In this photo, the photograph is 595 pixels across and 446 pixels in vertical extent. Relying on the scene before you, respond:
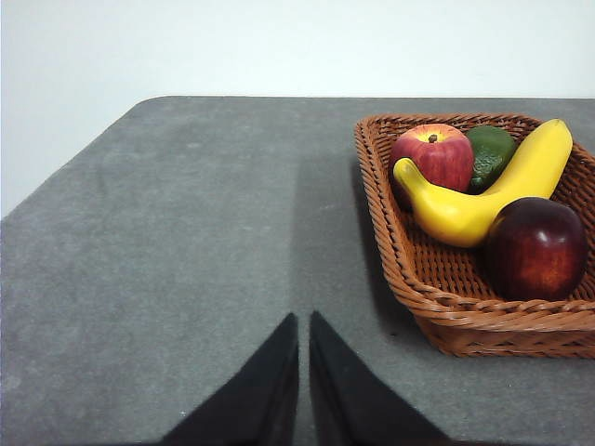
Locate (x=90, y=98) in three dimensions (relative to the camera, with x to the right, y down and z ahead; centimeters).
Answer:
(-35.2, -20.5, 69.9)

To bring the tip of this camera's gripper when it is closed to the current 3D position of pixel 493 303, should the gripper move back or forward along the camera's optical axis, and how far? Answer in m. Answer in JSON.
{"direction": "forward", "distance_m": 0.087}

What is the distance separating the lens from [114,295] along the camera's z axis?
0.303 meters

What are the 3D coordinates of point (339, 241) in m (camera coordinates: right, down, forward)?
(0.030, 0.015, 0.358)

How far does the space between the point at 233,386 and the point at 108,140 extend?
53.8 cm

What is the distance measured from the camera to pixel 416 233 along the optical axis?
0.354 m

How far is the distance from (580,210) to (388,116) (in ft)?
0.634

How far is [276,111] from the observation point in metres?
0.643

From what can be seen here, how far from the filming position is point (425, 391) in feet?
0.779

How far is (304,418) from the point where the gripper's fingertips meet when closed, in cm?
12.4

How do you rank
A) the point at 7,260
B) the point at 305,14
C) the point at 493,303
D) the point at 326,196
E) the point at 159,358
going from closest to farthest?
the point at 493,303 → the point at 159,358 → the point at 7,260 → the point at 326,196 → the point at 305,14

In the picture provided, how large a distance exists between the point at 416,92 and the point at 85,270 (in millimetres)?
569

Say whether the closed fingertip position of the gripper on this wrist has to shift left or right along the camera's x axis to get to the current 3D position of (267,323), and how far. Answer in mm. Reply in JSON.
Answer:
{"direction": "left", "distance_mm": 26}

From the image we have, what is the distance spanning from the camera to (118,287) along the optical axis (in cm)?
30.8

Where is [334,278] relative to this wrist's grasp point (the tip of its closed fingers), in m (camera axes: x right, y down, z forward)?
(0.021, 0.012, 0.195)

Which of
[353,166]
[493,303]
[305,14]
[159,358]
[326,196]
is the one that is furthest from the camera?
[305,14]

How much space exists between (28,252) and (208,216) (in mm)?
146

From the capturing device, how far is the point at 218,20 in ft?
2.087

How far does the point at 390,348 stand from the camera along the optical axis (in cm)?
26.2

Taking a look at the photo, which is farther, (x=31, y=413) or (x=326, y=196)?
(x=326, y=196)

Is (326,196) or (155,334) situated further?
(326,196)

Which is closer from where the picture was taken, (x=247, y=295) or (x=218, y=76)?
(x=247, y=295)

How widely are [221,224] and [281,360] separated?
29.7 centimetres

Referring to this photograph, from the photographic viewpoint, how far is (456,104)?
2.190 feet

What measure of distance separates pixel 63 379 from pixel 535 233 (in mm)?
293

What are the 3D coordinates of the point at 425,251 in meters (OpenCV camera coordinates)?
(0.096, 0.022, 0.336)

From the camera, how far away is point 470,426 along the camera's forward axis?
8.68 inches
